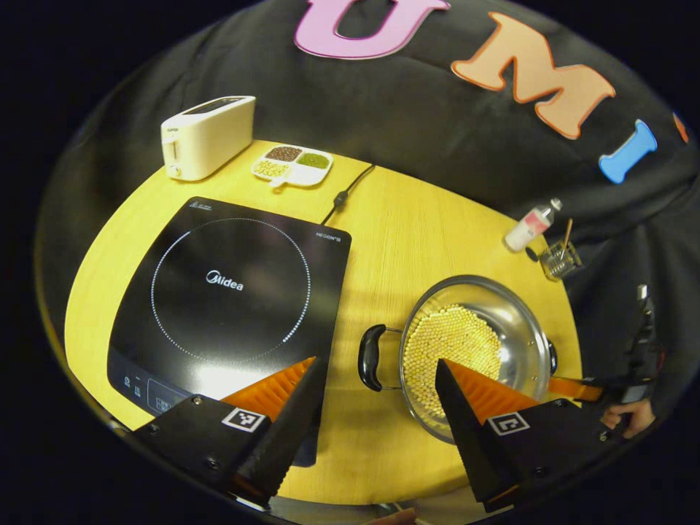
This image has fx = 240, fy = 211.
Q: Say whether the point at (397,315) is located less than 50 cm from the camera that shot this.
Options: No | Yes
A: Yes
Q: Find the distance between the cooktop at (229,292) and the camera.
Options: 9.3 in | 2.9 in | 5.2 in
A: 9.3 in
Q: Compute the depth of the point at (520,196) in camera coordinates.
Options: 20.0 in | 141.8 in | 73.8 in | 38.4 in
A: 20.0 in
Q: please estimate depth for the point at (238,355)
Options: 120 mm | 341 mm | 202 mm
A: 202 mm
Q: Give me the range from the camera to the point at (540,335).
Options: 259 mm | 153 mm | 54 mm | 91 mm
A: 259 mm
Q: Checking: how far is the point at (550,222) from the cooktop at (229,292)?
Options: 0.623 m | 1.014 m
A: 0.623 m
